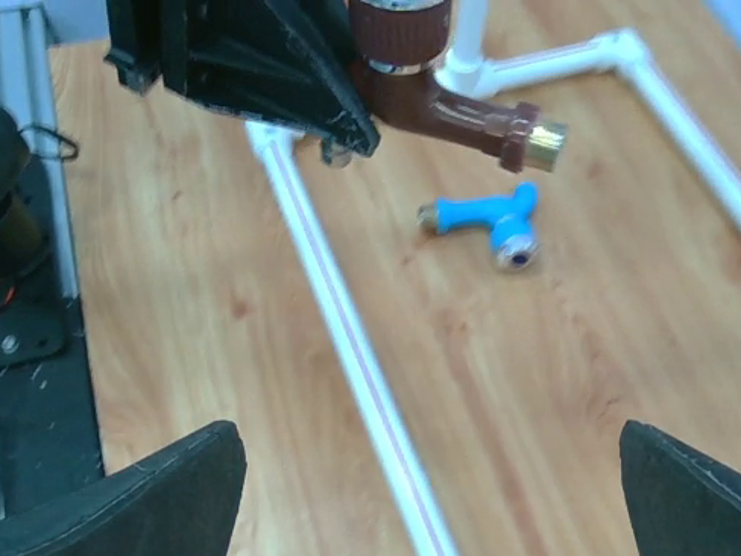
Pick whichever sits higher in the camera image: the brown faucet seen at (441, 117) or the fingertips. The brown faucet seen at (441, 117).
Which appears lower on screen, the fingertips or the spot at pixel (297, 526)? The spot at pixel (297, 526).
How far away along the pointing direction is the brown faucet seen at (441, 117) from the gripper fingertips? 15.6 centimetres.
